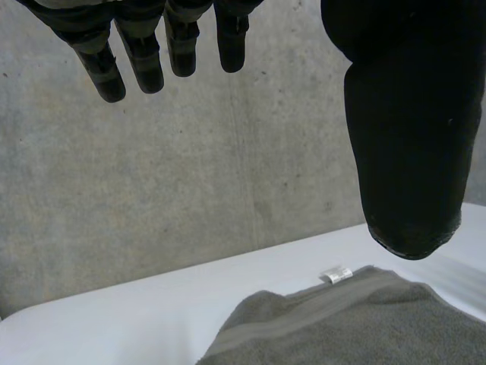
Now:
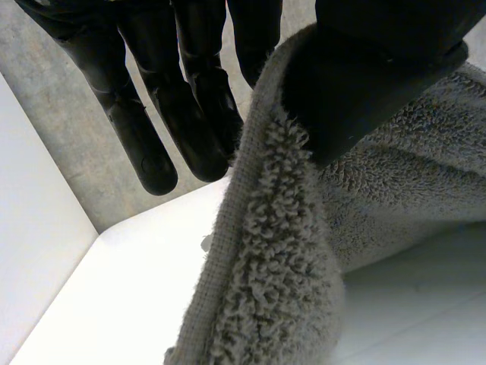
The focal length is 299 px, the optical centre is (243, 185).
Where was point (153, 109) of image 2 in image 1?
[100, 199]
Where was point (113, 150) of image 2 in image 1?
[46, 231]
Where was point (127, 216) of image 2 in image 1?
[43, 300]
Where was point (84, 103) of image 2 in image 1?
[27, 180]
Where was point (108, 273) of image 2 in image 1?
out of view
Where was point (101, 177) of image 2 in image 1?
[24, 256]
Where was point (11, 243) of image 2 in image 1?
out of view
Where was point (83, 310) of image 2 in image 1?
out of view
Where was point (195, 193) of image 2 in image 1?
[123, 288]
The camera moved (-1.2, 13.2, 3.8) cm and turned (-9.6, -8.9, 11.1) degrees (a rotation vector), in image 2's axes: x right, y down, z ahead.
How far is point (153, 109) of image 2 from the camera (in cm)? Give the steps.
Same point in image 1: (100, 199)
Lens distortion: small
With the camera's turn undone = (100, 199) rotated by (9.6, 8.9, -11.1) degrees = (154, 171)
Shift in y = 171 − 109 = 62 px
Pixels from centre = 171 − 185 = -14 px
Depth = (focal length × move down − pixels from centre × move ahead) / shift = (299 × 13.2 − (-14) × 3.8) / 62 = (3946.8 − (-53.2)) / 62 = 4000 / 62 = 64.5 cm
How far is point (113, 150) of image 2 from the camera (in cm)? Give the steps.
Same point in image 1: (46, 231)
Lens distortion: small
With the camera's turn undone = (46, 231) rotated by (9.6, 8.9, -11.1) degrees = (116, 208)
Shift in y = 208 − 150 = 58 px
Pixels from centre = 208 − 185 = 23 px
Depth = (focal length × move down − pixels from centre × move ahead) / shift = (299 × 13.2 − 23 × 3.8) / 58 = (3946.8 − 87.4) / 58 = 3859.4 / 58 = 66.5 cm
